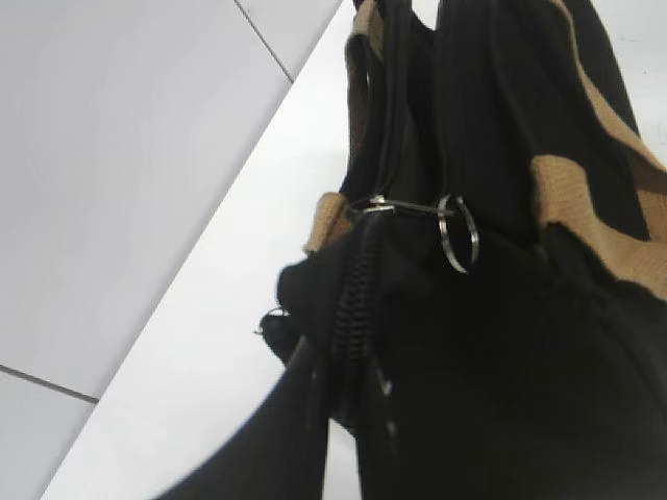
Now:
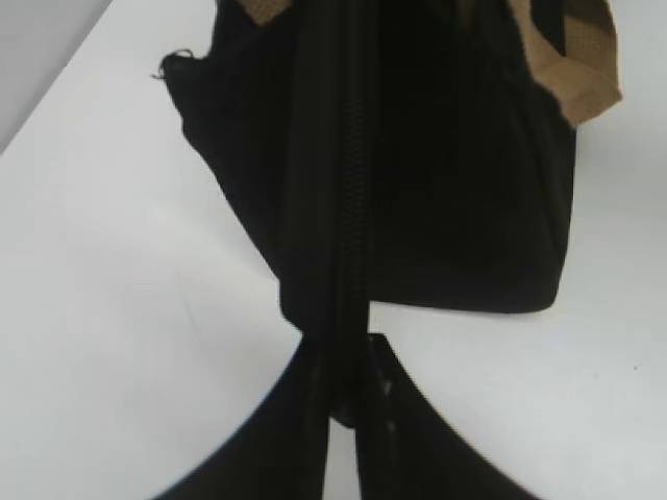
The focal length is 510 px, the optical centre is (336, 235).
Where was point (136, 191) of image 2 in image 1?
[198, 361]
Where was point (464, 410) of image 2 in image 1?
out of view
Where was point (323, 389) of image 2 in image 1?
on the gripper
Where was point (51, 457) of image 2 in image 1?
out of view
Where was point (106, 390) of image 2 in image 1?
out of view
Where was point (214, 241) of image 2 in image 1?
hidden
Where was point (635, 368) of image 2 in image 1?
out of view
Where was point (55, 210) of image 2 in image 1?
[122, 386]
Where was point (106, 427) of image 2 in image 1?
out of view
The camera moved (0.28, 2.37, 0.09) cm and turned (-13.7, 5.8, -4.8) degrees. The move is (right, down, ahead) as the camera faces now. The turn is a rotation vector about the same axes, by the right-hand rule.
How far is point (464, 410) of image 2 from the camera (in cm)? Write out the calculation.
Match in image 1: out of view, so can't triangulate
Depth by eye ~ 26.4 cm
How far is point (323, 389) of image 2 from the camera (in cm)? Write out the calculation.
Match in image 1: it moves with the camera, so can't triangulate
Depth by eye ~ 9.2 cm
